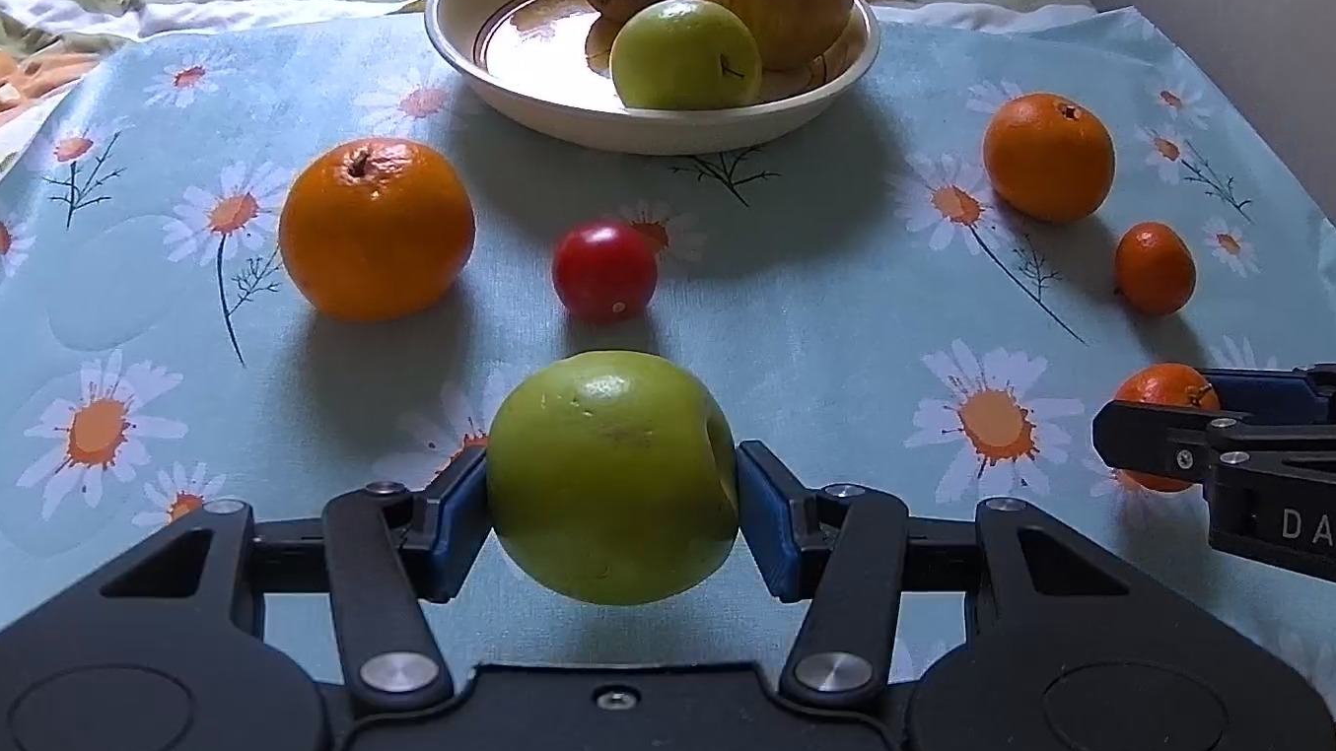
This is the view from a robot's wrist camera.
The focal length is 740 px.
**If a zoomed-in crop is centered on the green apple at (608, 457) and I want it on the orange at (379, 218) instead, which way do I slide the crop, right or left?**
left

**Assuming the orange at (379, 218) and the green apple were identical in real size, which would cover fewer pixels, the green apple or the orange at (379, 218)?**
the orange

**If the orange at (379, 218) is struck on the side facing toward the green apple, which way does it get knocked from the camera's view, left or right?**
left

